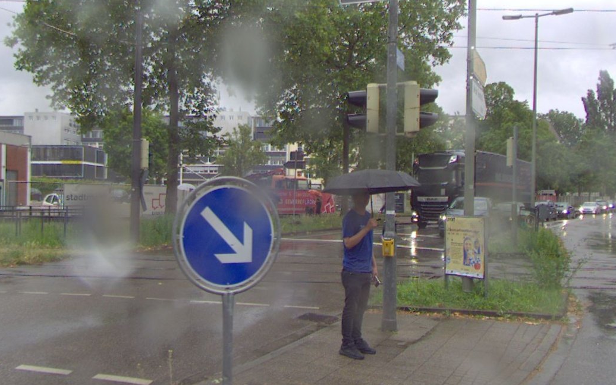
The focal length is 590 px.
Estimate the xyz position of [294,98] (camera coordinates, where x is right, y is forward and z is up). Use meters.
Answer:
(-0.81, 31.64, 4.88)

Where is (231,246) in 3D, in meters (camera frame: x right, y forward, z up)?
(-0.47, 3.53, -0.31)

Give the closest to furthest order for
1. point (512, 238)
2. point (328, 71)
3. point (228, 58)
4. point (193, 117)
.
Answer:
point (512, 238)
point (228, 58)
point (193, 117)
point (328, 71)

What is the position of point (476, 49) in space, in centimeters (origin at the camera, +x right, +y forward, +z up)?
(236, 872, 196)

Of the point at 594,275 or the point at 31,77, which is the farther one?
the point at 31,77

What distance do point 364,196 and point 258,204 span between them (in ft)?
8.07

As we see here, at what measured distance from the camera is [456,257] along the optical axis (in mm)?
9168

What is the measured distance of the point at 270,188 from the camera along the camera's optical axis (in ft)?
11.8

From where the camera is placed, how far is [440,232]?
928 centimetres

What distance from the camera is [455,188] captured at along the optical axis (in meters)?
9.22

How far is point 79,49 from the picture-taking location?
2006cm

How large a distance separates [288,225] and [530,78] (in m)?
21.3

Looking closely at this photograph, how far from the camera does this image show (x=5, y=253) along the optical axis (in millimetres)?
12832

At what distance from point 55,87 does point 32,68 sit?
1419 mm

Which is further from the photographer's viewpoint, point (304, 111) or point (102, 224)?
point (304, 111)

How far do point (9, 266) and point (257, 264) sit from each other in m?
11.3

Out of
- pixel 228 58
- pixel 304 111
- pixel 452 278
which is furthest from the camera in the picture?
pixel 304 111

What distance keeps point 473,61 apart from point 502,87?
7242 cm

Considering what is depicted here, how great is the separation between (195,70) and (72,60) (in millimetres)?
4859

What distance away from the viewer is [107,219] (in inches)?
129

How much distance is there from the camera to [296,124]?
34437mm

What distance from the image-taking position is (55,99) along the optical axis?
24.8 m
